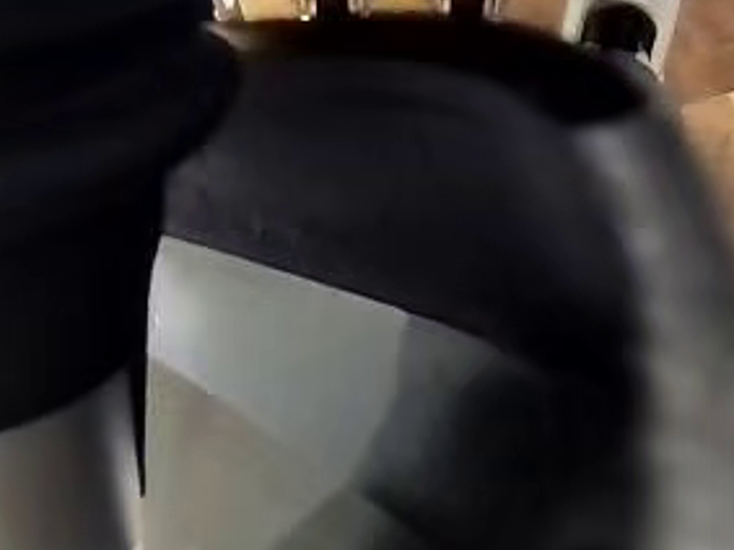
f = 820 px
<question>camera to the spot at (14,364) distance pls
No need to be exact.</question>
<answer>Roughly 7 centimetres from the viewpoint.</answer>
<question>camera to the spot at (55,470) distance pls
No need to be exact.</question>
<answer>Roughly 8 centimetres from the viewpoint.</answer>
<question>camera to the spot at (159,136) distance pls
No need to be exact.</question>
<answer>Roughly 6 centimetres from the viewpoint.</answer>
